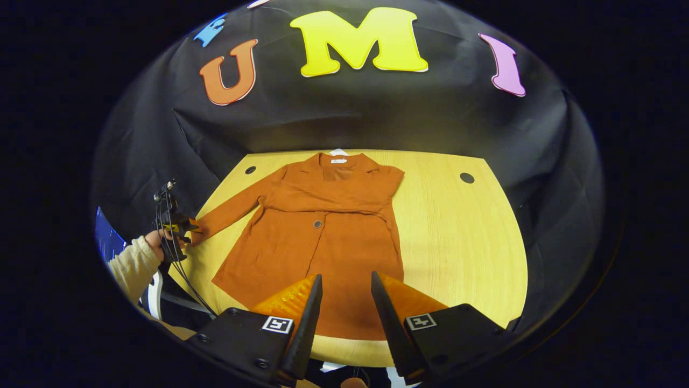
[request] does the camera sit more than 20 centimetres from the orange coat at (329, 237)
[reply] Yes
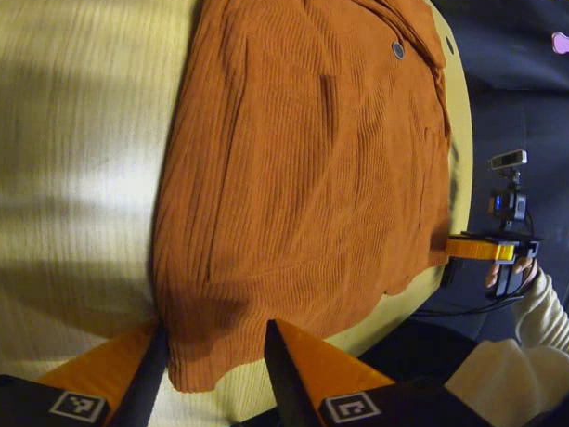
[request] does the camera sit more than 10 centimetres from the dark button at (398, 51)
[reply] Yes
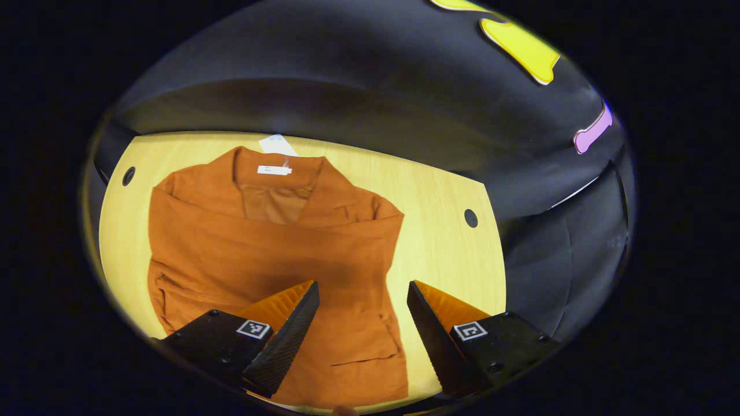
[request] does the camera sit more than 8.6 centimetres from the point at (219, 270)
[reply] Yes
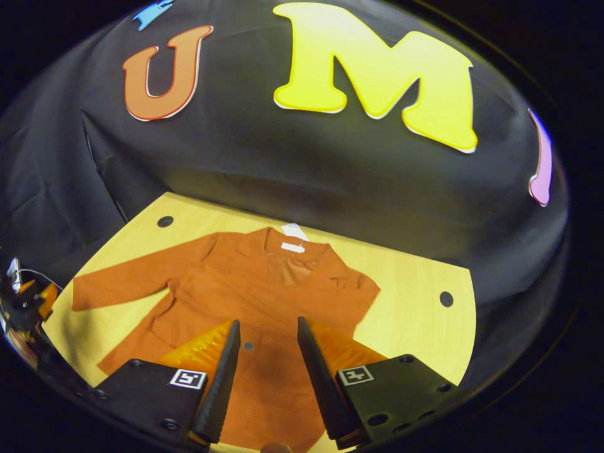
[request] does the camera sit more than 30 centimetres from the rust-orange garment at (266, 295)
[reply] Yes
